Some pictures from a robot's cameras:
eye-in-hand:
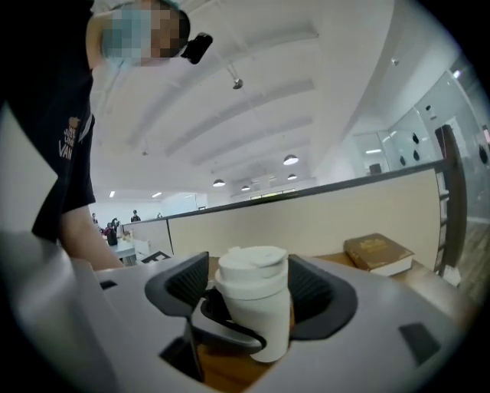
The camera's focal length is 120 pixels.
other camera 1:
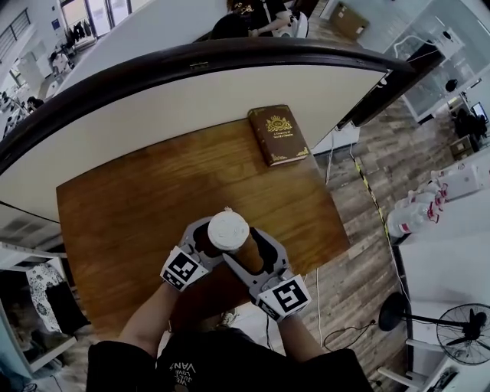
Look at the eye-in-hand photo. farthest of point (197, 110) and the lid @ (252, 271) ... point (197, 110)
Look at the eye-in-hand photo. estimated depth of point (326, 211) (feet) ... 1.3
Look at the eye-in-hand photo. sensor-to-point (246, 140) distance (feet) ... 13.2
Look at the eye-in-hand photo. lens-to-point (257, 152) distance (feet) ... 15.6
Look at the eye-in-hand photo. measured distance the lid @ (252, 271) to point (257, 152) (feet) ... 16.7
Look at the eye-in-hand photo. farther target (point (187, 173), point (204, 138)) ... point (187, 173)
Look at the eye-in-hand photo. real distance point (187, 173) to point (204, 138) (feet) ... 7.5
